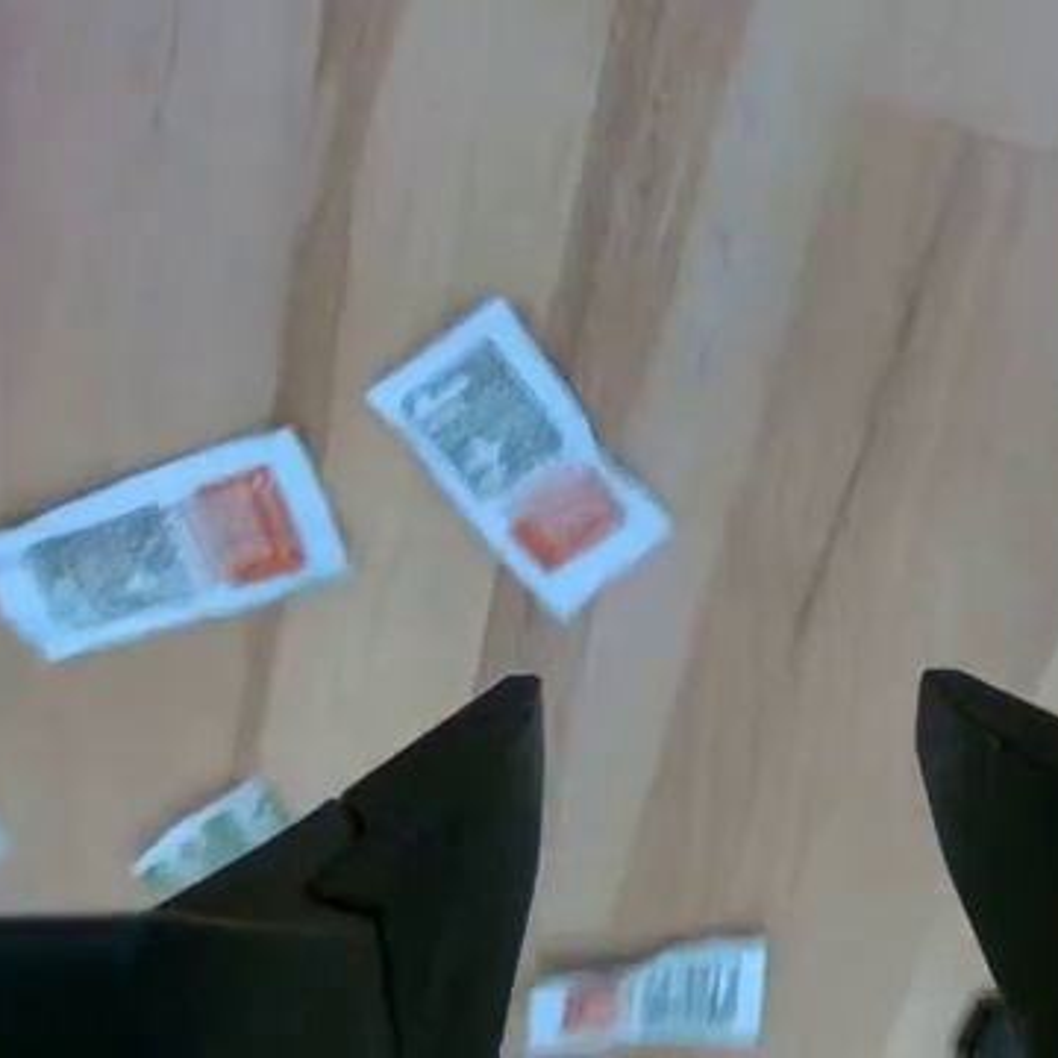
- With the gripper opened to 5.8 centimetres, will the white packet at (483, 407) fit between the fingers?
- Yes
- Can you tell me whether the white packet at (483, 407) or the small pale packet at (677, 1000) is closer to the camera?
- The white packet
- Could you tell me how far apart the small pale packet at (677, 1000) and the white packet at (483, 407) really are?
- 16.7 centimetres
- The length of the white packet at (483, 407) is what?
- 6.0 centimetres
